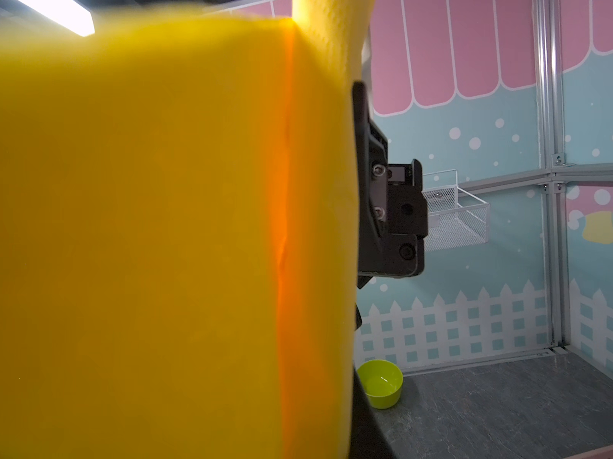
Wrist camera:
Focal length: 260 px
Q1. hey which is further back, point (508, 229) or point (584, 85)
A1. point (508, 229)

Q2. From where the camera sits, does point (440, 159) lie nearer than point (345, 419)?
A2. no

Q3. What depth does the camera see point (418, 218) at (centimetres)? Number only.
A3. 14.1

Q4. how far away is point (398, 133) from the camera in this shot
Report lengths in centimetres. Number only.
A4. 64.5

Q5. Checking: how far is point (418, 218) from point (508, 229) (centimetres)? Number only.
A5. 70.5

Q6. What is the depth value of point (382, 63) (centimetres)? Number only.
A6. 62.0

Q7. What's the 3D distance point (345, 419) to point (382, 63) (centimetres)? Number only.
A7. 72.7

